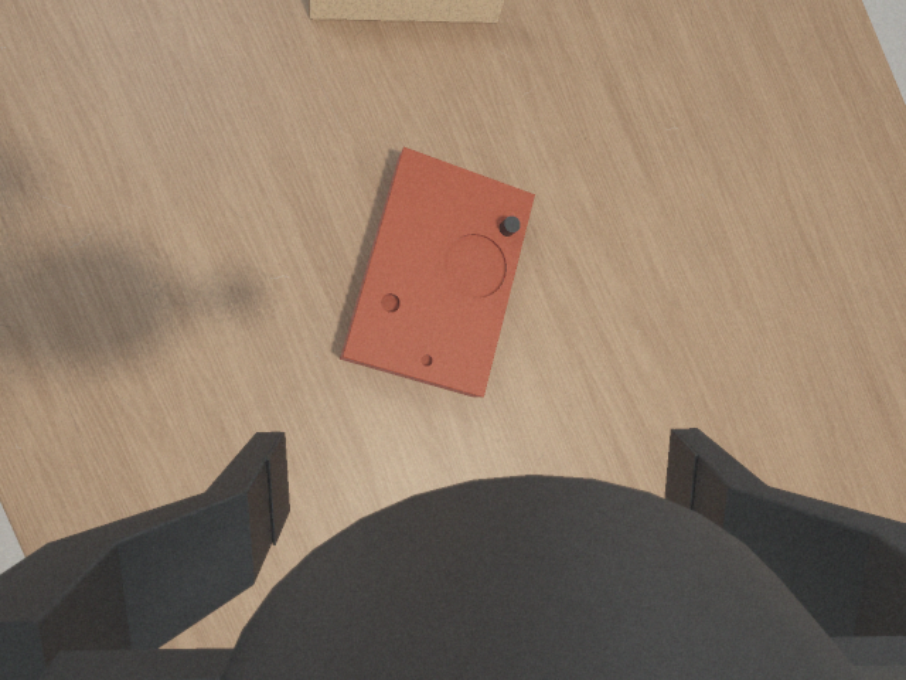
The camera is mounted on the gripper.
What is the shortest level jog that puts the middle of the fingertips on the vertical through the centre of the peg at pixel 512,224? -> 7.7 in
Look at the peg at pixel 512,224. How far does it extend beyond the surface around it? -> 0.5 in
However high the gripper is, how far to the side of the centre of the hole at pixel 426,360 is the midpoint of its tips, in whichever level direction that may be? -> 3.0 in
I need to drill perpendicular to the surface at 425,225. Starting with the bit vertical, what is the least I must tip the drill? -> 0°
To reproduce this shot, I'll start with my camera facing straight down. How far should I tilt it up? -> 16°
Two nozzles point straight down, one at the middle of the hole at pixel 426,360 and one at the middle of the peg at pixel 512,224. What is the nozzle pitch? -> 4.8 in
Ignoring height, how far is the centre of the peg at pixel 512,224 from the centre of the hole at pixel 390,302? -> 4.3 in
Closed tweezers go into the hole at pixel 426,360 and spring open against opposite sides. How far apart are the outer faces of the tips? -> 0.4 in
